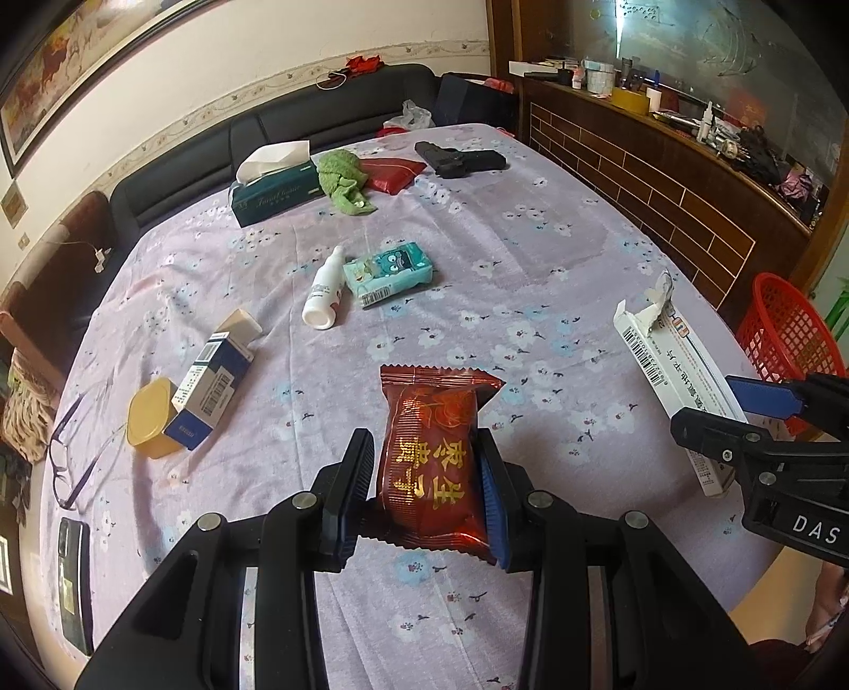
Q: If I'm facing the camera, should I look to my left or right of the yellow lid to find the teal tissue pack?
A: Left
Q: If a tool sweeps the white bottle @ (323, 289) rightward in the camera image, does the white bottle @ (323, 289) get closer to the black holster?
A: Yes
Q: Always grabbing the rightmost remaining item in view, which of the yellow lid or the black holster gets picked second?
A: The yellow lid
Q: Suppose the red pouch were placed in the yellow lid's spot. Would it appear smaller in the camera image than it does now?
A: No
Q: Does `assert z(the red pouch) >= z(the teal tissue pack)` pass, with z the distance along the camera's optical axis?
A: Yes
Q: In a horizontally flipped print of this photo, which half, left or right, should you tell a friend to check for the part of the green tissue box @ (276, 193)?
A: Right
